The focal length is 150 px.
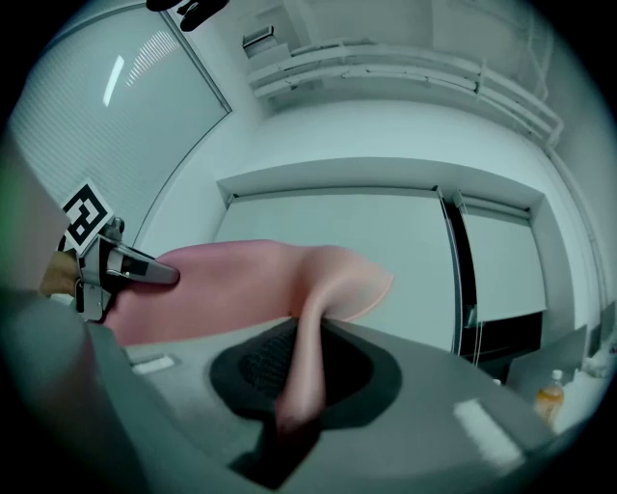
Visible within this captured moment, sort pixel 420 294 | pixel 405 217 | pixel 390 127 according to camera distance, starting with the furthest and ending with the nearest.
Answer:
pixel 390 127, pixel 405 217, pixel 420 294

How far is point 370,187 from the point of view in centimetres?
68.7

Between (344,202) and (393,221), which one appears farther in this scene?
(344,202)

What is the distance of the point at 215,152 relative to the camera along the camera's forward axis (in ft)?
2.650

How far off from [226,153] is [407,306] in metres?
1.405

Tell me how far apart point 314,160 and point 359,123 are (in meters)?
0.460

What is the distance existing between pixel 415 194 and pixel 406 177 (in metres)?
0.095

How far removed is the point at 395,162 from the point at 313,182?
0.428 metres

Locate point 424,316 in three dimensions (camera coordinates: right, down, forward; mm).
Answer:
(418, 258, 416)

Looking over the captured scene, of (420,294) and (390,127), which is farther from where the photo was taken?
(390,127)

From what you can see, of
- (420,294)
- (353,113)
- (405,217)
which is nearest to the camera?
(420,294)

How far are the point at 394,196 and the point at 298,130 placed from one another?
0.768 meters

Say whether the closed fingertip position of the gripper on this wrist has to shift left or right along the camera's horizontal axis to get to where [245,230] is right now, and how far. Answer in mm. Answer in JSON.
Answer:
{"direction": "left", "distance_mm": 367}

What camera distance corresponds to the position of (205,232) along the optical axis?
828mm

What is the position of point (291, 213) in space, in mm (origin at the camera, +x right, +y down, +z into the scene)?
(-93, -169, 756)

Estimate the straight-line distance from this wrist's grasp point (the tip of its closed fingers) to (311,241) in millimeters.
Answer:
557

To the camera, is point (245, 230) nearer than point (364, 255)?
No

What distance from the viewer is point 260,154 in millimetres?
833

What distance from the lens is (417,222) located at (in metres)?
0.552

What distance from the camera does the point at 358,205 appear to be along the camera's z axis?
2.184 feet

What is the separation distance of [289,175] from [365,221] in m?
0.474

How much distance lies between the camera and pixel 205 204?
2.663 ft

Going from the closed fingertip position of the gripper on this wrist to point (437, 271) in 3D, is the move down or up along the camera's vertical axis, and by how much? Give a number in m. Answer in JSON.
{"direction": "down", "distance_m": 0.048}

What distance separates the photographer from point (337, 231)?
0.644 m

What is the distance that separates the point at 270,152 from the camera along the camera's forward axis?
2.652ft

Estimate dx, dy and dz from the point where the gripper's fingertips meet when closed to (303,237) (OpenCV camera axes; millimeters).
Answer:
(-21, -90, 572)

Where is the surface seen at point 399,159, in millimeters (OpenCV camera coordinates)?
(404, -385, 534)
